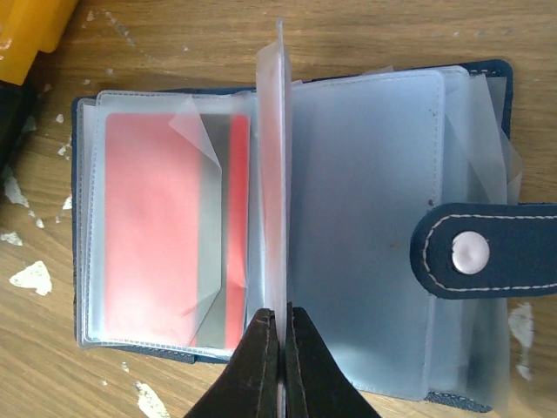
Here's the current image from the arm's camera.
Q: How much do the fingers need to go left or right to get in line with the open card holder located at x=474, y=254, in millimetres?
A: 42 millimetres right
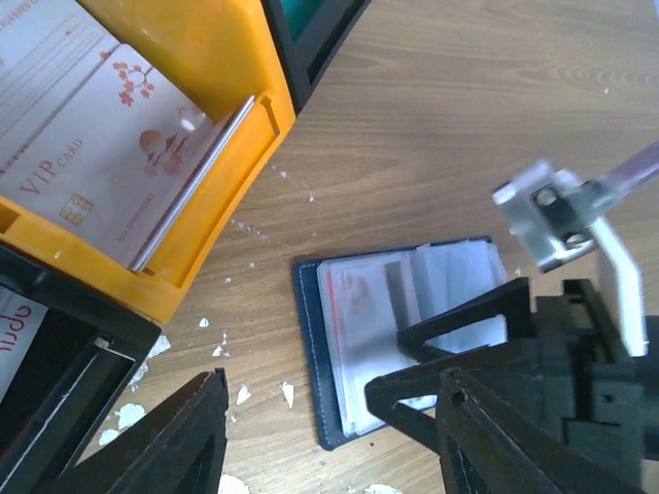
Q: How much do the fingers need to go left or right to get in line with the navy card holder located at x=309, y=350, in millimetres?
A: 11 millimetres left
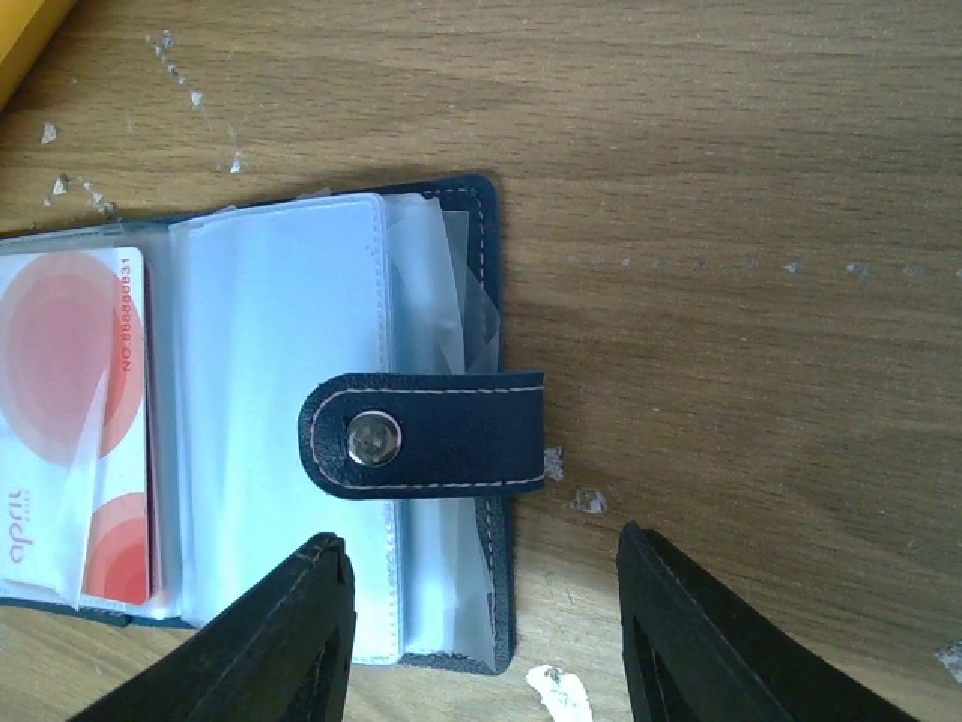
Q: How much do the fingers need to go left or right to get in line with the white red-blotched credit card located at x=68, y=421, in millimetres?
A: 103 millimetres left
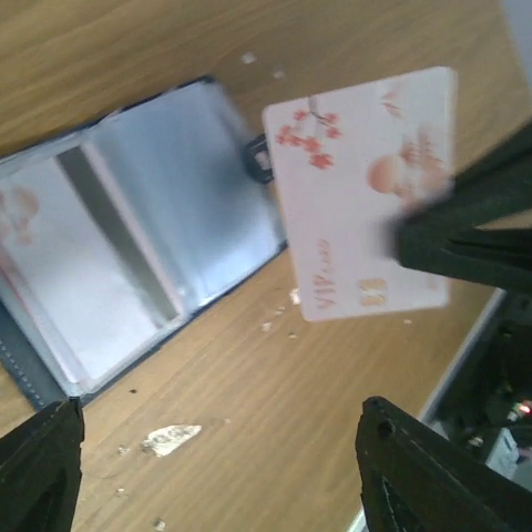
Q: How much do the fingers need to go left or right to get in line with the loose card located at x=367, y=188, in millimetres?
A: 48 millimetres right
